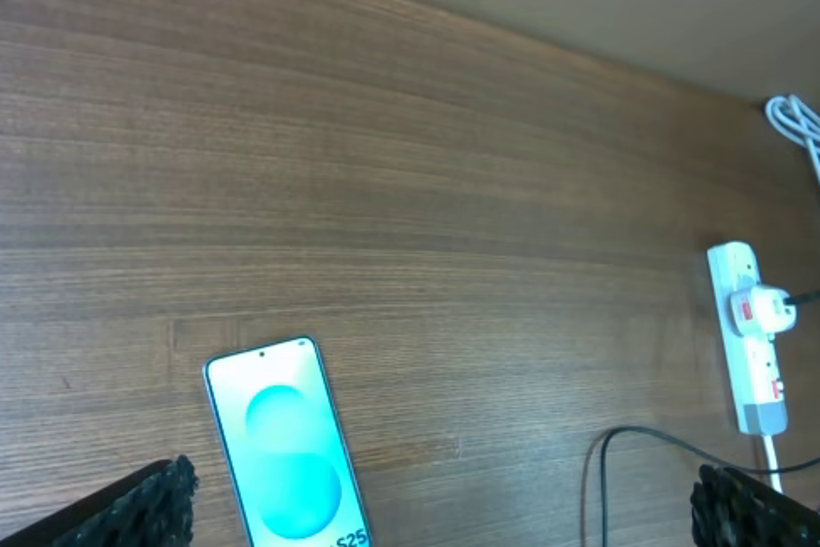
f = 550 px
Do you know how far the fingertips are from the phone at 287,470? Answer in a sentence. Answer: The distance separating the phone at 287,470 from the fingertips is 26.5 centimeters.
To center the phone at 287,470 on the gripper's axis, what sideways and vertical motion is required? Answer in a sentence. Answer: It's 10.0 centimeters left and 16.7 centimeters down in the gripper's frame.
